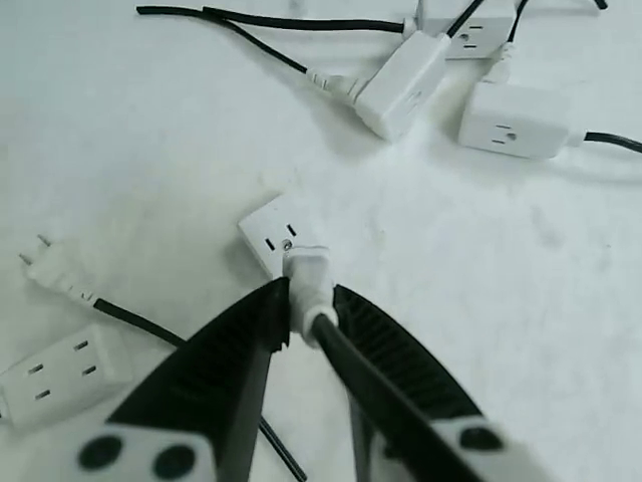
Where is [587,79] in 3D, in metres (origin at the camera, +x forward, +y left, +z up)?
(0.251, -0.149, 0.085)

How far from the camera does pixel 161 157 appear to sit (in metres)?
0.26

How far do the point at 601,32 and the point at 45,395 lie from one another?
35.1 cm

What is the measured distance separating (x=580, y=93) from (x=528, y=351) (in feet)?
0.47

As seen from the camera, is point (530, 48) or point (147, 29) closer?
point (530, 48)

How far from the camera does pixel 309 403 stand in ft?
0.67

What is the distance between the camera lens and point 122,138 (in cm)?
26.3

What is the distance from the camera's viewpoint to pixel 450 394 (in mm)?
87

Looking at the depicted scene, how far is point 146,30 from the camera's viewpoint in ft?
0.95

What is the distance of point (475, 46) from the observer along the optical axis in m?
0.25

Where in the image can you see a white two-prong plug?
[306,274]

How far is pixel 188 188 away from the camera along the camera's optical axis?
9.74 inches

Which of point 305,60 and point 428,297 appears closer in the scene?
point 428,297

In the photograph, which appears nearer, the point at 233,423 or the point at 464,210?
the point at 233,423

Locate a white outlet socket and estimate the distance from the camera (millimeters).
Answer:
(268,236), 211 millimeters

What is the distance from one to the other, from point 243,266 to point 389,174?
0.09m

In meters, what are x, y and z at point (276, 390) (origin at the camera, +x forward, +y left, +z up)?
(0.208, 0.018, -0.071)

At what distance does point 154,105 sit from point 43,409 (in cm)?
16.9

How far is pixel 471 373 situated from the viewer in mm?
203
